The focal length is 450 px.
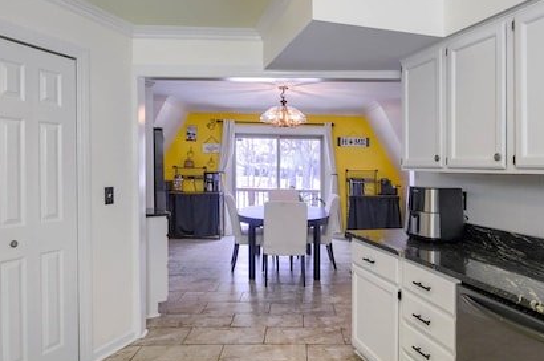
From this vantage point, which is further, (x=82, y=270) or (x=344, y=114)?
(x=344, y=114)

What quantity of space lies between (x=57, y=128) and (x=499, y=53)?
238 cm

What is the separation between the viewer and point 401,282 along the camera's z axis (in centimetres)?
217

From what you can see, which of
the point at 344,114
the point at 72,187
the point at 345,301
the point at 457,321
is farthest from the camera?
the point at 344,114

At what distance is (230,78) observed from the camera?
11.3 feet

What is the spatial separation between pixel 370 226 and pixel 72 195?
610cm

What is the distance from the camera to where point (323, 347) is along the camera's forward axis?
9.91 feet

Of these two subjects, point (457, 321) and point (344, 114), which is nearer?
point (457, 321)

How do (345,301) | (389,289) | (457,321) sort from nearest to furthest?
(457,321) < (389,289) < (345,301)

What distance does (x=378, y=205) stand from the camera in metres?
7.98

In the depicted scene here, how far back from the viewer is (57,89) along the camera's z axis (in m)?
2.73

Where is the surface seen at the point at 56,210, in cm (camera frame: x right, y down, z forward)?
(-123, 18, 271)

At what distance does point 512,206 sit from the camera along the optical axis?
7.22 ft

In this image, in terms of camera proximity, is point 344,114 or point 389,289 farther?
point 344,114

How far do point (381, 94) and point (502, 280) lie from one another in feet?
17.1

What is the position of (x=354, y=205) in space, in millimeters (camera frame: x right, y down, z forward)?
(1526, 455, 8027)

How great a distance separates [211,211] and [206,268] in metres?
2.60

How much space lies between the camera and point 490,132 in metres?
2.00

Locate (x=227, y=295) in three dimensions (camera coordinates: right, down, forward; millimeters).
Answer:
(-435, 1155, 4459)

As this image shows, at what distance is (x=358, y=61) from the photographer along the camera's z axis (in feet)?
9.69

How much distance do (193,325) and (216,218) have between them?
4.74 metres

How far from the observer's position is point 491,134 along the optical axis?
1993 millimetres

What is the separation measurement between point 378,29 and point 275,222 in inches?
113
